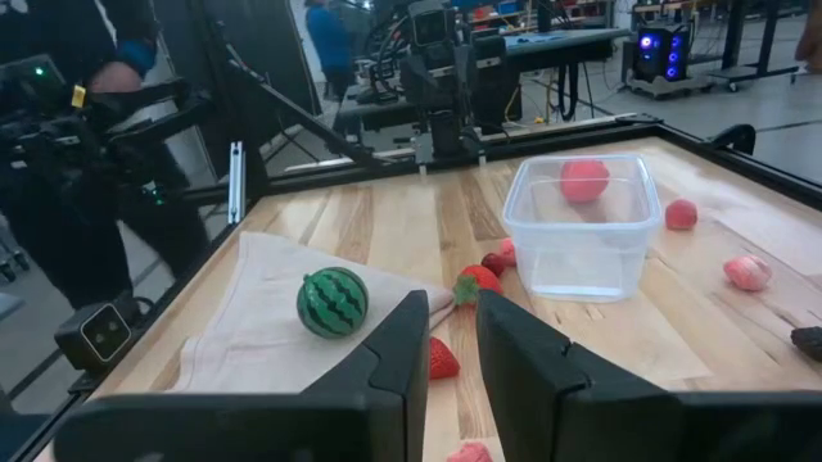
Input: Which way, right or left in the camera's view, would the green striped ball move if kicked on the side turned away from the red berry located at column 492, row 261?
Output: right
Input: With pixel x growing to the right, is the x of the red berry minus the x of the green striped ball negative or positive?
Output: positive
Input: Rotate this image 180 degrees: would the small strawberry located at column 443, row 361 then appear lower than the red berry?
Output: no
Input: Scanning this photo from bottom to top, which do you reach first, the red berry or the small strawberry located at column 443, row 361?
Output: the small strawberry
